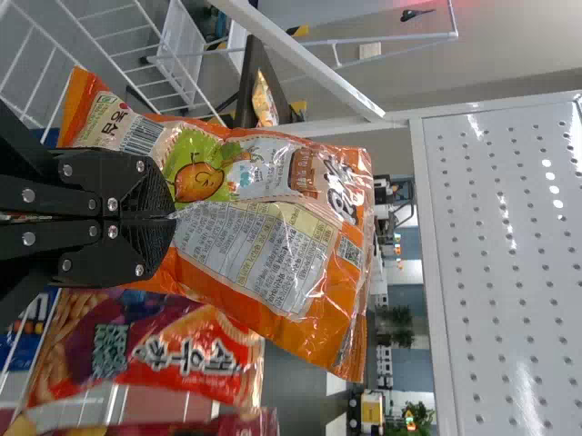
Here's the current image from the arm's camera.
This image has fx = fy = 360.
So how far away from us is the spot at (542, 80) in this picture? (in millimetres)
1687
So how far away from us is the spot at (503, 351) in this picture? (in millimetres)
310
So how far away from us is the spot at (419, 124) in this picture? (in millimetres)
432
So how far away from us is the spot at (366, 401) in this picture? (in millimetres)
6525
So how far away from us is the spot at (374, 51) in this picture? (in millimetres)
1969
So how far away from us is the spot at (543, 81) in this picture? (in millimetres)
1692
